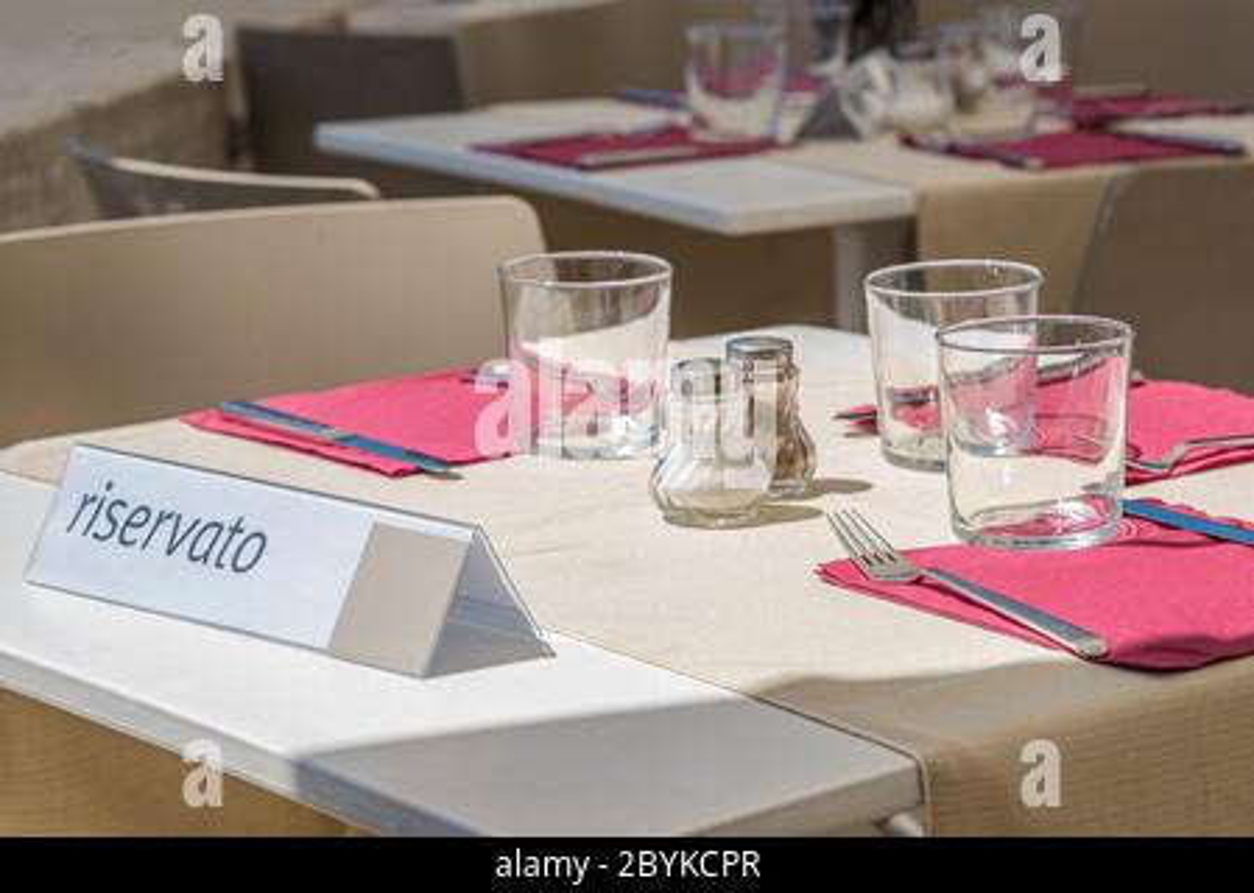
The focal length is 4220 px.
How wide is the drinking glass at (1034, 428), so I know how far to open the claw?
0.08 m.
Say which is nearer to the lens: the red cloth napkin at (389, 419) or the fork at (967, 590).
The fork.
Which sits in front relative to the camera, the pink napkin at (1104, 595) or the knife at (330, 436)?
The pink napkin.
